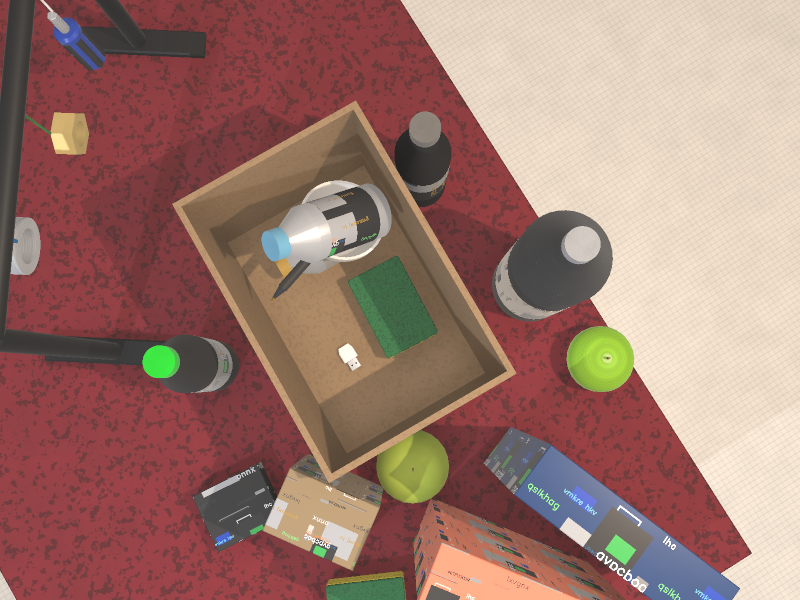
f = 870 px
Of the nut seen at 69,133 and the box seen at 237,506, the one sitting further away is the box.
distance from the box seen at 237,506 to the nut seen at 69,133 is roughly 0.443 m
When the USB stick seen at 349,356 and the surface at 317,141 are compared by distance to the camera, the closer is the surface at 317,141.
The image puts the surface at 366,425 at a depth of 1.016 m.
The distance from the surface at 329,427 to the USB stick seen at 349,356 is 0.086 m.
